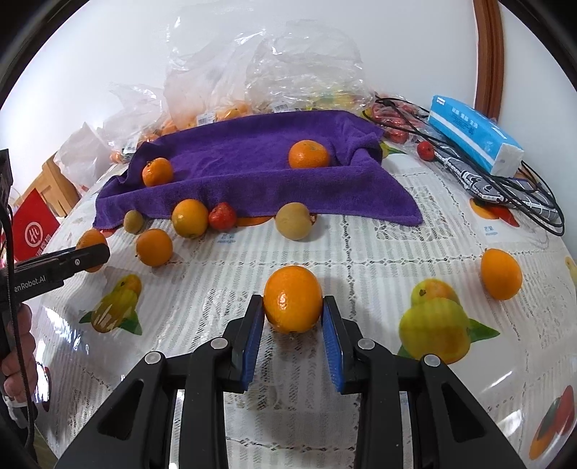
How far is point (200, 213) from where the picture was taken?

Approx. 173 millimetres.

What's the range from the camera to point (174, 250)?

Approx. 178 millimetres.

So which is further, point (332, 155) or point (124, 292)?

Point (332, 155).

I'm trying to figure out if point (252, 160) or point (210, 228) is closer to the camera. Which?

Point (210, 228).

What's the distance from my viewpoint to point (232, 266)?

Approx. 161 millimetres.

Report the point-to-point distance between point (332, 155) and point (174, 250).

Approx. 194 millimetres.

